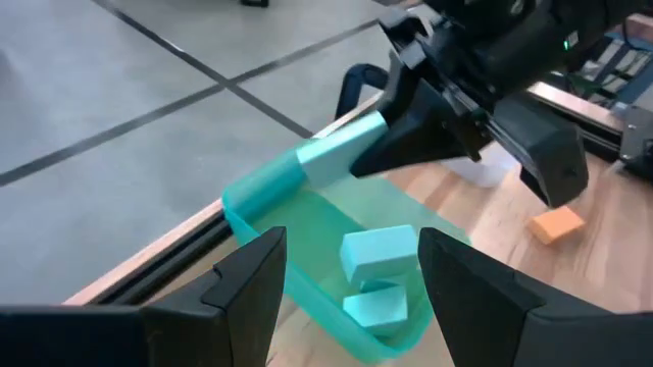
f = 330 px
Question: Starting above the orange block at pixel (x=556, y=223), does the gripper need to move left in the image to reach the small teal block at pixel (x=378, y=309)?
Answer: yes

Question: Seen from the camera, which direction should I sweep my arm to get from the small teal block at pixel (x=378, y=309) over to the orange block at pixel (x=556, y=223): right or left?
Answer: right

